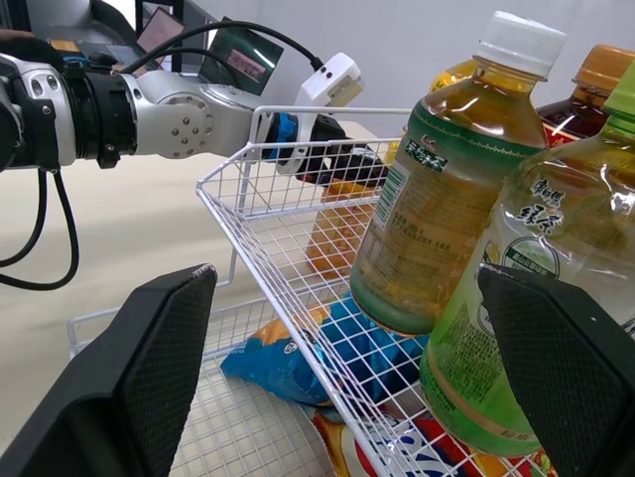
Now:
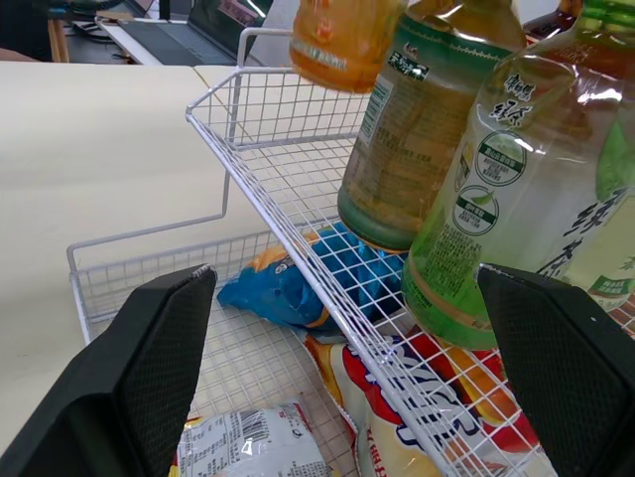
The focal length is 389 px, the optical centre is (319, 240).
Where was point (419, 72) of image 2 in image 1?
[437, 163]
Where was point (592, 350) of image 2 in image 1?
on the gripper
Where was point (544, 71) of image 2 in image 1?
[574, 180]
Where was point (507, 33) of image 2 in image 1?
[528, 129]
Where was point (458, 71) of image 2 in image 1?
[479, 165]
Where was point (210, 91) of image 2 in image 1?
[221, 167]
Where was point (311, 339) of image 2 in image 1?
[319, 416]
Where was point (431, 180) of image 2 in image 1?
[450, 267]
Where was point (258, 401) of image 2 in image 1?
out of view
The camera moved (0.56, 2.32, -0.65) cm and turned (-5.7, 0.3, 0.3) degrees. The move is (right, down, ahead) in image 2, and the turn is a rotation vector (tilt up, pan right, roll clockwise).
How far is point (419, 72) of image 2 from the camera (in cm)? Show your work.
Same point in image 1: (437, 163)
Lens distortion: small
Without the rotation = (437, 163) rotated by (5.7, -0.3, -0.3) degrees = (437, 121)
Shift in y = 121 - 72 = 49 px
Pixels from centre = 121 - 240 = -119 px
Depth = (focal length · move down - pixels from centre · move ahead) / shift = (389 · 2.32 - (-119) · (-0.65)) / 49 = (902.48 - 77.35) / 49 = 825.13 / 49 = 16.8 cm
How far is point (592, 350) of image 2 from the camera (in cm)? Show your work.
Same point in image 1: it moves with the camera, so can't triangulate
Depth by eye ≈ 6.3 cm
